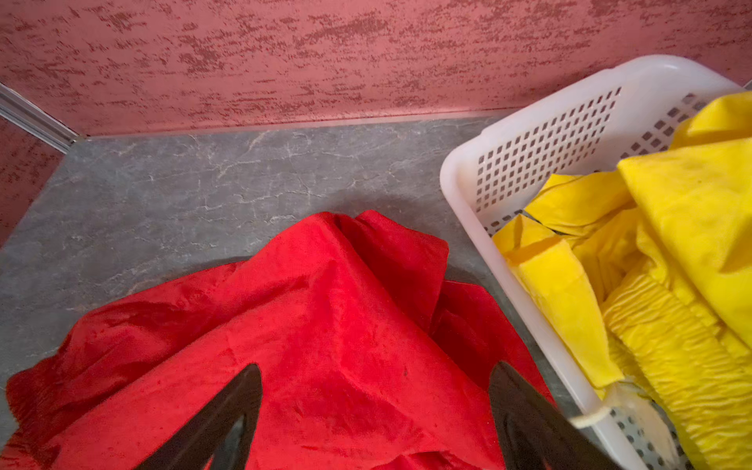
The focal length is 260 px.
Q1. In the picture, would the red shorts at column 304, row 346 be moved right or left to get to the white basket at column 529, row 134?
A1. right

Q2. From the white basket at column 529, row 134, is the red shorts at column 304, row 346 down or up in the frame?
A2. down

